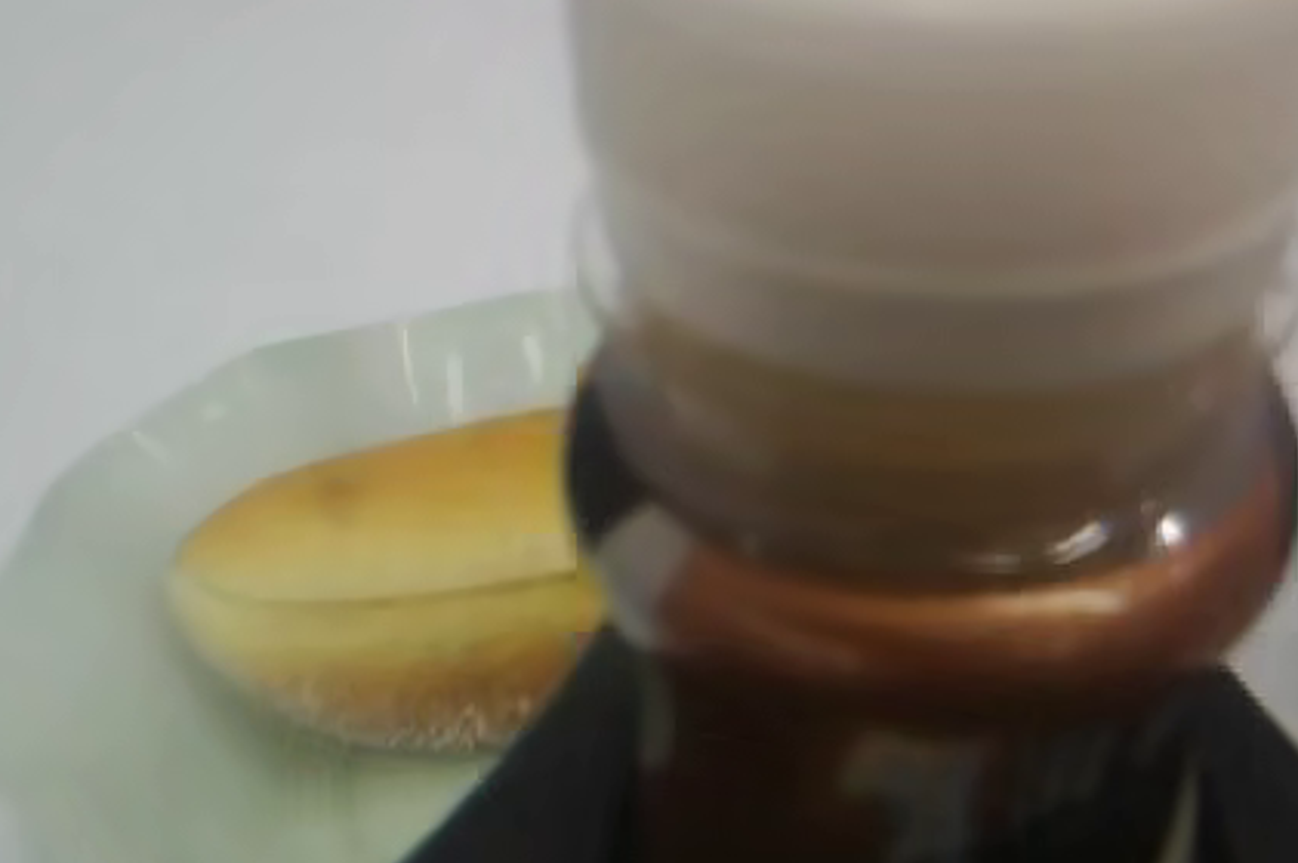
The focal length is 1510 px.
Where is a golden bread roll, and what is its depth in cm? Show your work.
Pixel: (396, 593)
Edge pixels: (354, 454), (418, 746)
Size in pixels = √((418 - 354)² + (746 - 454)²) = 299 px
True size ≈ 6.2 cm
Distance = focal length · true size / size in pixels = 1510 · 6.2 / 299 = 31.3 cm
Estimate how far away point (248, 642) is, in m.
0.293
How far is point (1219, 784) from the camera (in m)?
0.092
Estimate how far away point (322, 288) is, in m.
0.496
